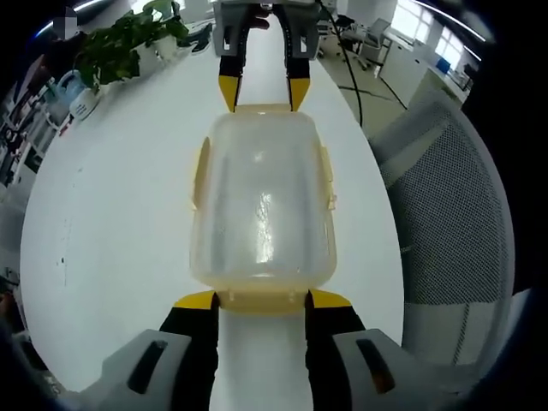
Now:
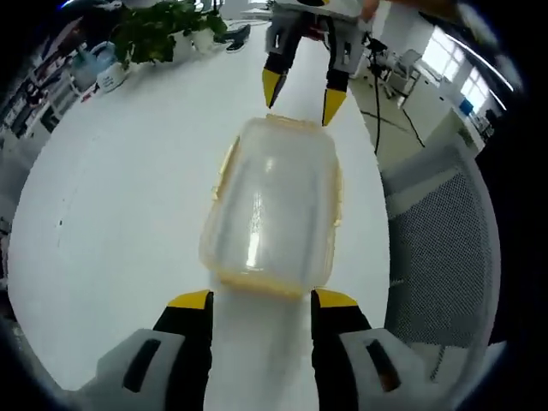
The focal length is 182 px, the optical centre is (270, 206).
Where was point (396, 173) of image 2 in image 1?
[385, 138]
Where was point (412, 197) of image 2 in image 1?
[406, 160]
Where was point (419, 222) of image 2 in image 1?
[418, 184]
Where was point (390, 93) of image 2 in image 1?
[365, 65]
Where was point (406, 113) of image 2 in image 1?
[384, 81]
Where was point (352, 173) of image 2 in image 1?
[339, 147]
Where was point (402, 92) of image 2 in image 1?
[376, 61]
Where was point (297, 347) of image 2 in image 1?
hidden
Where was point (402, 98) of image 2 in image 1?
[377, 67]
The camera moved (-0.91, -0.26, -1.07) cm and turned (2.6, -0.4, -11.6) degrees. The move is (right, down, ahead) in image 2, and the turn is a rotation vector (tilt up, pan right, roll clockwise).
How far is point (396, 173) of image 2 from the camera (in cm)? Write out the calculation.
Match in image 1: (385, 138)
Lens distortion: too large to triangulate
Estimated depth ≈ 25.2 cm
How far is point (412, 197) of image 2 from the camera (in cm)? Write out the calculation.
Match in image 1: (406, 160)
Lens distortion: too large to triangulate
Estimated depth ≈ 22.9 cm
